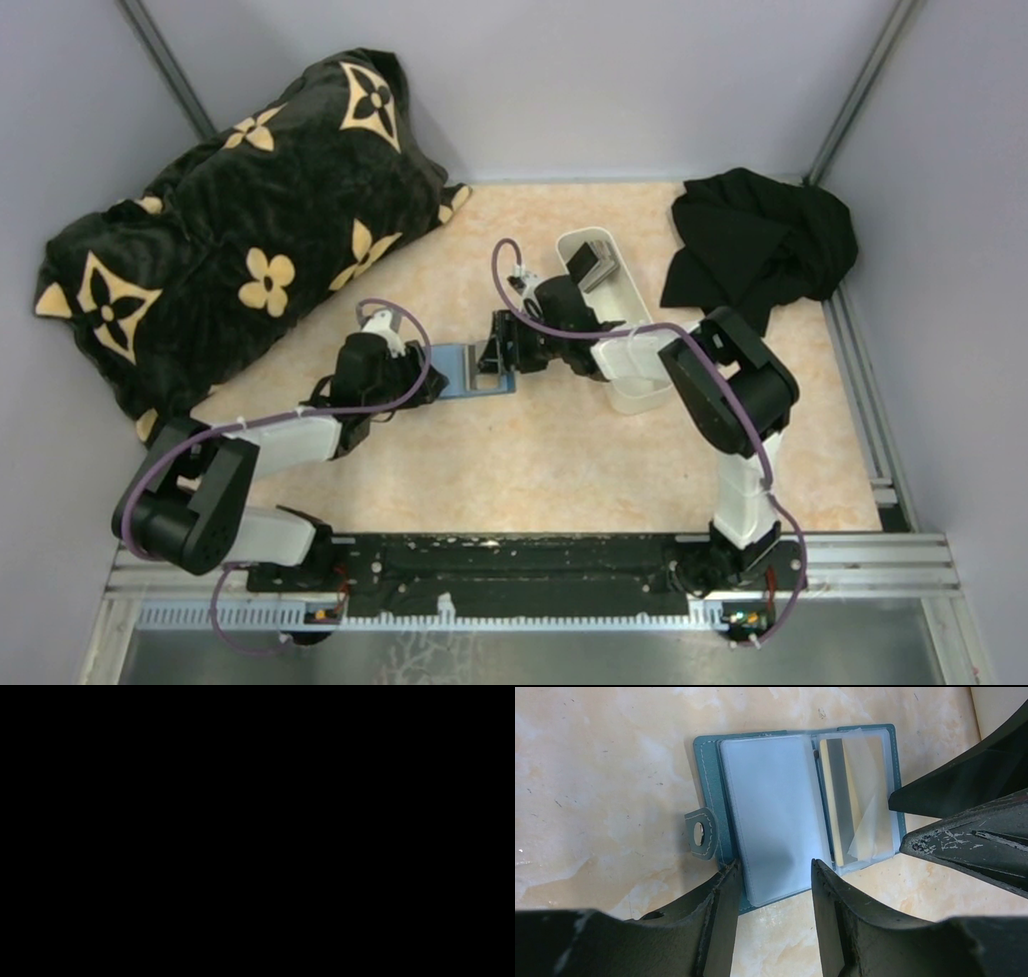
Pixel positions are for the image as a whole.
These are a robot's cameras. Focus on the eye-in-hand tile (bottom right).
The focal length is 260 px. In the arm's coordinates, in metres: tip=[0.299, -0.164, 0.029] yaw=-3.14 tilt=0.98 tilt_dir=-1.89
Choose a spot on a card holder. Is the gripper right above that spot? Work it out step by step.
Card holder: pixel (710, 777)
Going straight down, the gripper lands at: (771, 864)
Error right in the image ≈ -0.035 m
Error up in the image ≈ 0.049 m
Image right, in the arm's axes = (cos(yaw), sin(yaw)) = (cos(-3.14), sin(-3.14)) = (-1.000, -0.002)
Image up, in the arm's axes = (-sin(yaw), cos(yaw)) = (0.002, -1.000)
Move = error right × image right + error up × image up = -0.035 × (-1.000, -0.002) + 0.049 × (0.002, -1.000) = (0.035, -0.049) m
New position = tip + move = (0.299, -0.164) + (0.035, -0.049) = (0.334, -0.213) m
Length of the move = √(0.035² + (-0.049)²) = 0.060 m
Lined up (within 0.02 m)? 0.060 ≥ 0.02, so no
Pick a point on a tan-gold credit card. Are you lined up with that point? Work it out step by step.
Tan-gold credit card: pixel (837, 802)
Going straight down, the gripper lands at: (771, 864)
Error right in the image ≈ 0.049 m
Error up in the image ≈ 0.041 m
Image right, in the arm's axes = (cos(yaw), sin(yaw)) = (cos(-3.14), sin(-3.14)) = (-1.000, -0.002)
Image up, in the arm's axes = (-sin(yaw), cos(yaw)) = (0.002, -1.000)
Move = error right × image right + error up × image up = 0.049 × (-1.000, -0.002) + 0.041 × (0.002, -1.000) = (-0.049, -0.041) m
New position = tip + move = (0.299, -0.164) + (-0.049, -0.041) = (0.250, -0.205) m
Length of the move = √((-0.049)² + (-0.041)²) = 0.064 m
Lined up (within 0.02 m)? 0.064 ≥ 0.02, so no
